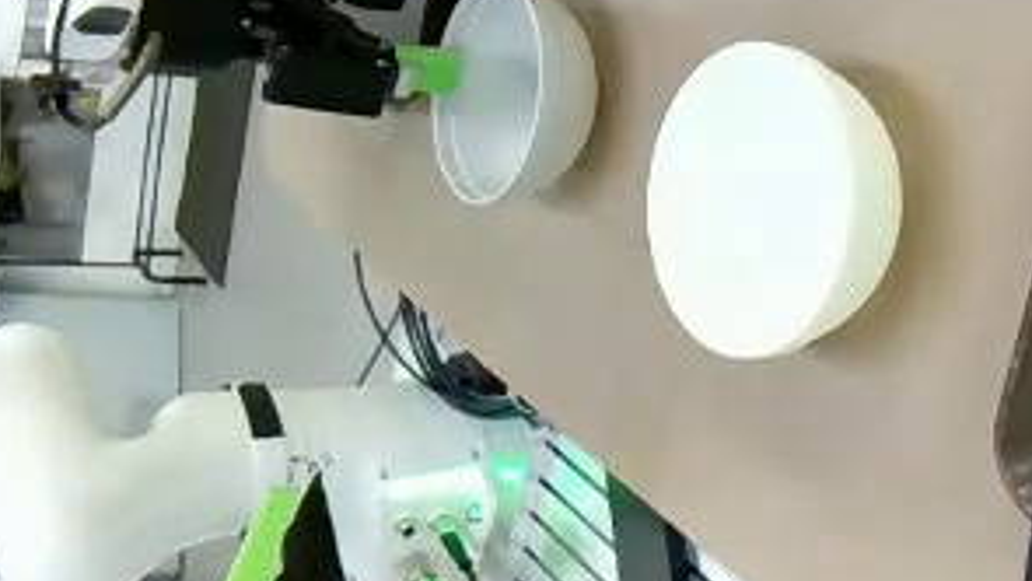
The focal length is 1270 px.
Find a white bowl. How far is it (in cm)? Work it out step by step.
Location: (771, 166)
Opposite edges: (774, 47), (774, 355)
Span in the image = 355 − 47 = 308 px
Actual span ≈ 10.7 cm
Depth = focal length × actual span / span in the image = 1270 × 10.7 / 308 = 44.1 cm
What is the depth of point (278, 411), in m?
0.902
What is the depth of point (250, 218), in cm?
383.0
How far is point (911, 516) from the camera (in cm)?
43.6
